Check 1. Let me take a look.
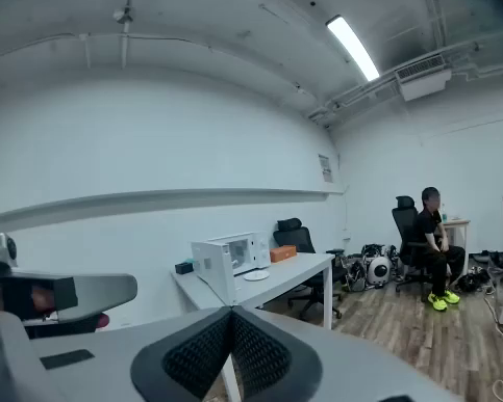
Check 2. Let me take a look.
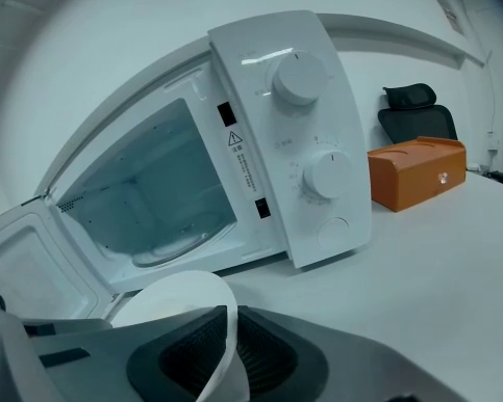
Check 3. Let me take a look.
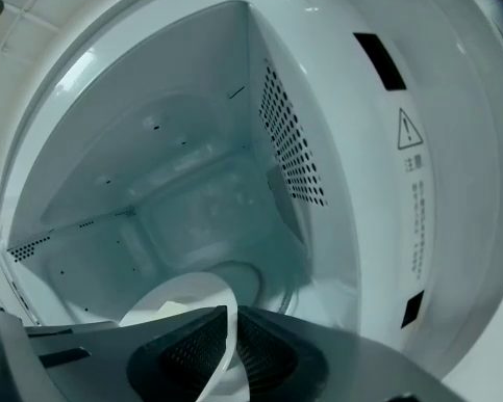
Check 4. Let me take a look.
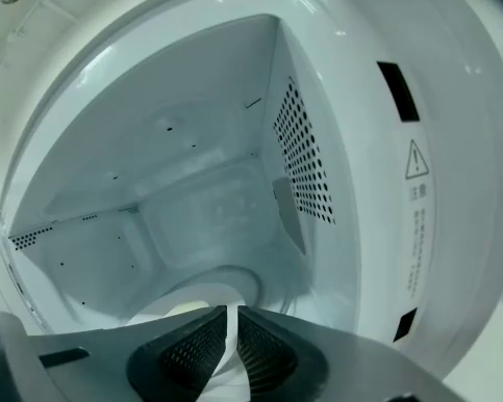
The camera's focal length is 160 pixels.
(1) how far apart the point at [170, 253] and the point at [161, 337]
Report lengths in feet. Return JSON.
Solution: {"answer_ft": 1}
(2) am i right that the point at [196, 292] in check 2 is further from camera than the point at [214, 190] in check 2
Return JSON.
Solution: {"answer": false}
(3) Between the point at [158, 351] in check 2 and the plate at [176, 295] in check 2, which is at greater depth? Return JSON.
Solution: {"answer": "plate at [176, 295] in check 2"}
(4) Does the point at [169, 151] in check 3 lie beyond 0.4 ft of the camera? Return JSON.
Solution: {"answer": true}
